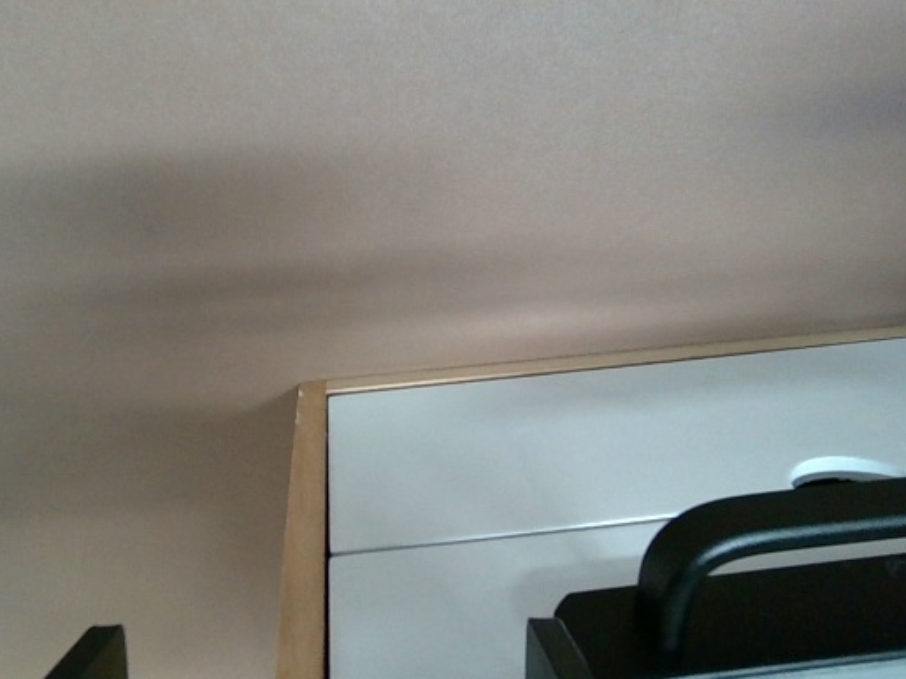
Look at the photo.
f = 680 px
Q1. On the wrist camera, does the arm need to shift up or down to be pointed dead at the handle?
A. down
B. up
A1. B

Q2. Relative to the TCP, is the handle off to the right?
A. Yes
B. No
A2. A

